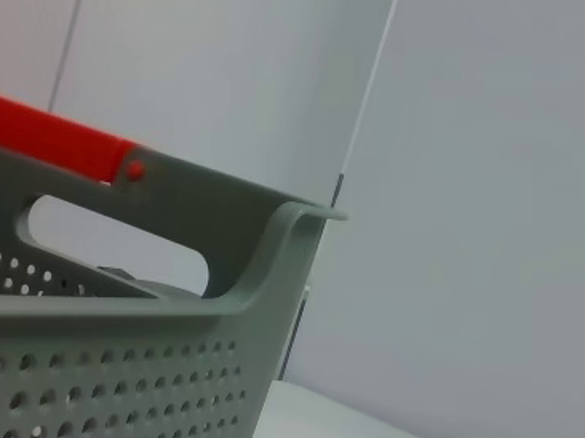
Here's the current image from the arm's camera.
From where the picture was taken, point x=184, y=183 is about 44.1 cm away.
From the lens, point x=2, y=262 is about 48.0 cm away.
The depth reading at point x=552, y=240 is 84.4 cm.
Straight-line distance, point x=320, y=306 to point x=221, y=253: 51.4 cm.
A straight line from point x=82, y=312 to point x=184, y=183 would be 20.2 cm long.
